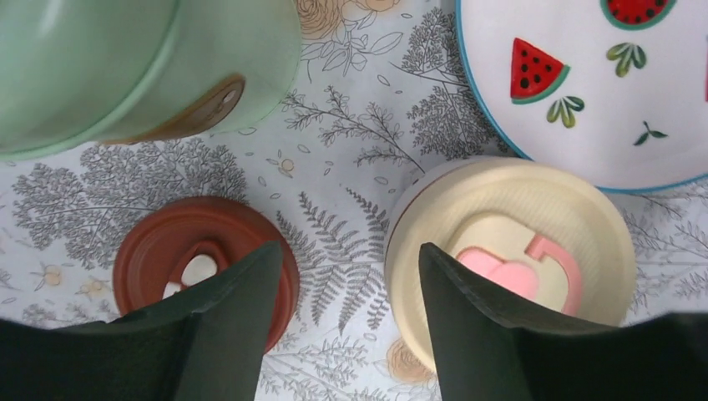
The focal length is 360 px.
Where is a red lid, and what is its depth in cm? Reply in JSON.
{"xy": [207, 225], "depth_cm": 21.4}
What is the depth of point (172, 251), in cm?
21.8
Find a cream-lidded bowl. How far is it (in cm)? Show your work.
Position in the image: (529, 225)
Endpoints: (385, 280), (624, 221)
Apparent span = sqrt((624 - 385)^2 + (280 - 221)^2) = 246 px
Real span: about 11.3 cm
Depth = focal length * real span / apparent span = 360 * 11.3 / 246 = 16.5 cm
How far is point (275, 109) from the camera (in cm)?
21.5
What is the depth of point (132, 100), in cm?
8.0
